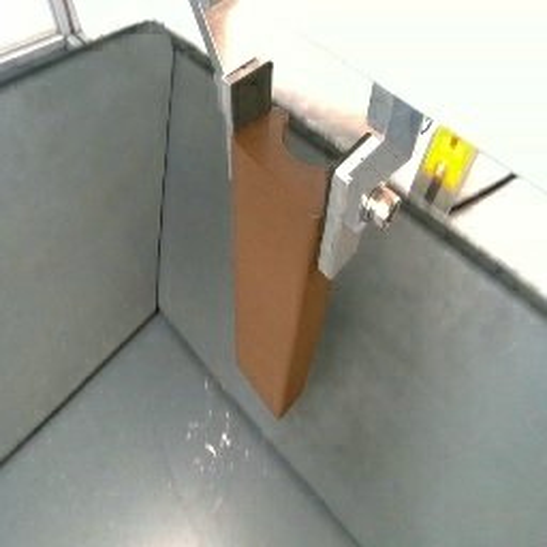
What is the distance between the camera and the point at <473, 246> in centimeters? Roughly is fine. Number only. 26
Please tell me the depth of the point at <522, 255> as seen from the camera. Give it in centimeters. Roughly is fine. Number only. 32
Measured from the camera, is the point at <142, 139> farther than the point at <285, 409>? Yes.
Has the point at <287, 492> got more than 50cm of space between it and the camera? No.
What's the z-distance of the point at <424, 157> from the camera in centimeters? Roughly is fine. Number only. 32
